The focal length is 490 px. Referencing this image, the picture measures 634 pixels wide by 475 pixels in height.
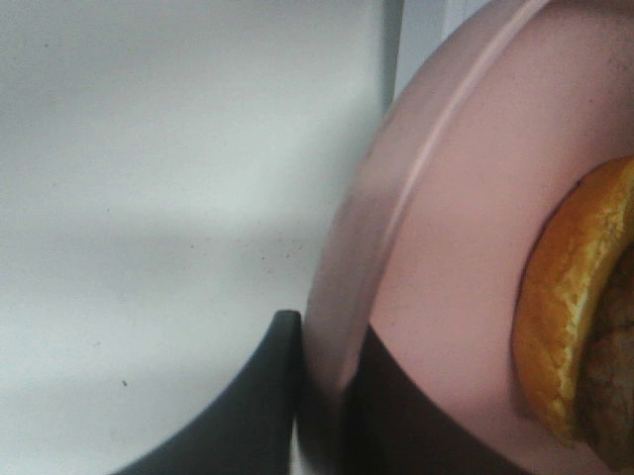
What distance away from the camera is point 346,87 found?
0.639 feet

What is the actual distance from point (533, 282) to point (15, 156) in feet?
0.540

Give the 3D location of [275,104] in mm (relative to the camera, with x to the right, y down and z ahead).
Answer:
(-16, -42, 183)

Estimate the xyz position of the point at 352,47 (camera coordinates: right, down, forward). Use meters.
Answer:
(0.013, -0.066, 0.193)

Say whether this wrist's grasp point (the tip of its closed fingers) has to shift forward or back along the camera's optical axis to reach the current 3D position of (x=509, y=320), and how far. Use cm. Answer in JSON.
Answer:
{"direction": "forward", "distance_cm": 4.2}

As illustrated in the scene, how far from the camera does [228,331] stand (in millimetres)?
190

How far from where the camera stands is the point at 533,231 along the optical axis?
159 millimetres

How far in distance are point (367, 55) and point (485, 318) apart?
0.358 ft

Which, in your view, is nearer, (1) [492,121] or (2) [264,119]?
(1) [492,121]

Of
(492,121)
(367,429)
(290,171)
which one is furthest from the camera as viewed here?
(290,171)

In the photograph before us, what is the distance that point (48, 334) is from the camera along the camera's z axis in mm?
164

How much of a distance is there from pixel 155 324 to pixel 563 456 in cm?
15.0

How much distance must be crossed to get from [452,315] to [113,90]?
0.127 metres

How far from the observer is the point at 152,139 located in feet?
0.548

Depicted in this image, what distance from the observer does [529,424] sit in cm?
16.8

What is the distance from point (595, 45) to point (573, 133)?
2.5cm

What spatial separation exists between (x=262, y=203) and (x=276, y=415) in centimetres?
11.8

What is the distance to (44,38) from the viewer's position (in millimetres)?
150

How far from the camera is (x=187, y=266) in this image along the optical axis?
17.9cm

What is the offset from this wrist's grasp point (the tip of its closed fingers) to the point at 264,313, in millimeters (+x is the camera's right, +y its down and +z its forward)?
(-21, 6, 74)

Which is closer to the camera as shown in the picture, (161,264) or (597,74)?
(597,74)

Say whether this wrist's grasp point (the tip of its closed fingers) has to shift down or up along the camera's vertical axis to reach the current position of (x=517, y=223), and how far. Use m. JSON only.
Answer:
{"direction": "up", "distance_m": 0.030}

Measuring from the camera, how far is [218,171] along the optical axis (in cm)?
17.8

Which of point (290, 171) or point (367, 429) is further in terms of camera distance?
point (290, 171)

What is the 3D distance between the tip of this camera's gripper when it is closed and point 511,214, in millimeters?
74

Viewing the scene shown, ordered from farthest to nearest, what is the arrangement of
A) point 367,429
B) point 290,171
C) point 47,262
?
point 290,171 → point 47,262 → point 367,429

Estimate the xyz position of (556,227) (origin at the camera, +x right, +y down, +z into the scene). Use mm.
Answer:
(75, 3, 157)
